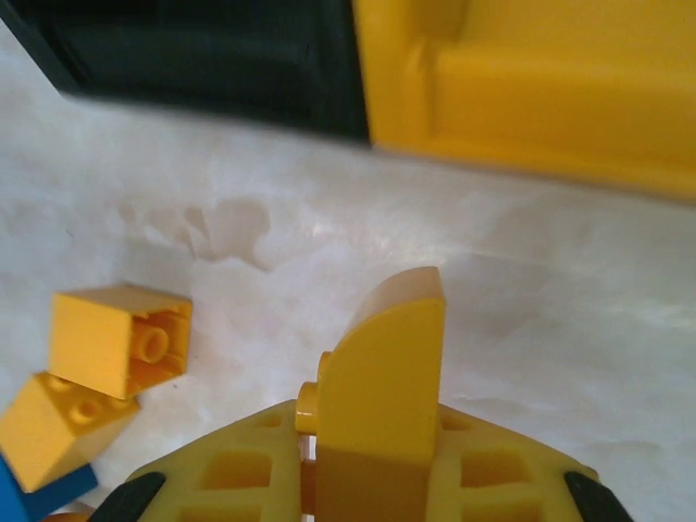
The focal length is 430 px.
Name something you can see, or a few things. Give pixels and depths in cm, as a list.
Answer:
- yellow brick [381, 371]: 6.5 cm

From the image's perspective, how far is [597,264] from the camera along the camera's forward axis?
12.4cm

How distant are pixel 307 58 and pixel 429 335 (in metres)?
0.07

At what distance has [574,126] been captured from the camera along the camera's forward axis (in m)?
0.09

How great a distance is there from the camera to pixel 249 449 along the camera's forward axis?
6.8cm

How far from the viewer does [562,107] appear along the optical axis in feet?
0.29

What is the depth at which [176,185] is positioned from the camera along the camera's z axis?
17.5cm

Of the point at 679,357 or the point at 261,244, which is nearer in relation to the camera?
the point at 679,357

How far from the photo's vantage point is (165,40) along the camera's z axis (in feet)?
0.39

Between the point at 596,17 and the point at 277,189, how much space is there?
4.40 inches

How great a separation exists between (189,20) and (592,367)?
15.1 centimetres

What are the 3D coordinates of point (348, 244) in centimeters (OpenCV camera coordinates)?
(0.0, -0.8, 15.0)

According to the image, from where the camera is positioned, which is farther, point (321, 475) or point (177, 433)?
point (177, 433)

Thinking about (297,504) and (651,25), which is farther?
(651,25)

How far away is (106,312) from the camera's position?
15.0 centimetres

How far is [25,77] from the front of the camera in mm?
203

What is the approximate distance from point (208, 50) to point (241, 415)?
0.13 metres

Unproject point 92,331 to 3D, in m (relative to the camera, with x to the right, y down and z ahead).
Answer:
(-0.092, 0.024, 0.152)
